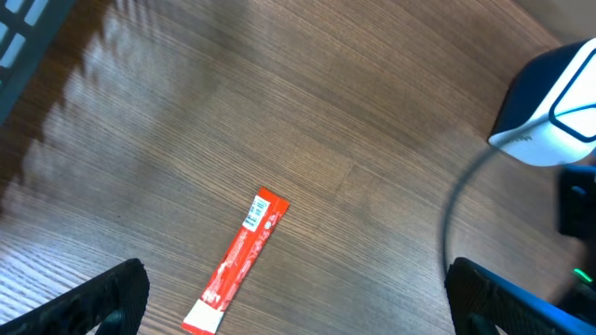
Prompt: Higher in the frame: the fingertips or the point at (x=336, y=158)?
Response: In the frame, the point at (x=336, y=158) appears higher than the fingertips.

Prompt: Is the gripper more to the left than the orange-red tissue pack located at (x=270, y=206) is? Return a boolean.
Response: False

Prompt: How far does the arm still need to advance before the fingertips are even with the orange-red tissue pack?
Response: The fingertips would draw even with the orange-red tissue pack after a forward move of 192 mm.

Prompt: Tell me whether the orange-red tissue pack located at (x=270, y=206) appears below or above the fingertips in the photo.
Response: The orange-red tissue pack located at (x=270, y=206) appears above the fingertips in the photo.

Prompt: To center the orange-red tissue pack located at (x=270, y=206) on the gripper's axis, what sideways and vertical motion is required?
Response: Aligning the claw with the orange-red tissue pack located at (x=270, y=206) in the gripper frame takes 29 mm left and 100 mm down.

